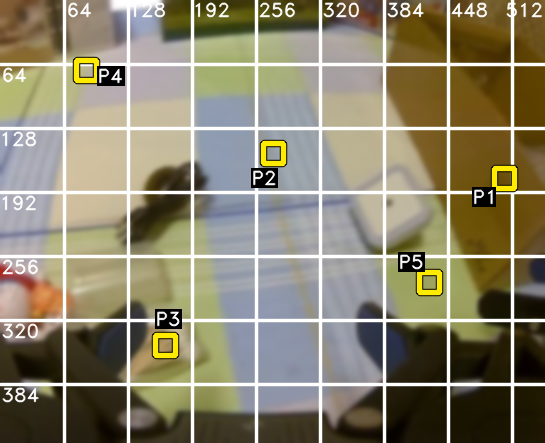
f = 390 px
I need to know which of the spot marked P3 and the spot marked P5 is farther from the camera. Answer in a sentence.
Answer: I'd go with the spot marked P5.
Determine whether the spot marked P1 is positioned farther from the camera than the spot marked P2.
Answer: No
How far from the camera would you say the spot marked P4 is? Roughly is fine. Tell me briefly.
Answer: Depth: 448mm.
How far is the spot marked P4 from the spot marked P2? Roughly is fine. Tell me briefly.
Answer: About 286mm apart.
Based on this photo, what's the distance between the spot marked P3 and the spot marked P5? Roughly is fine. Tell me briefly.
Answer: Best guess: 235mm.
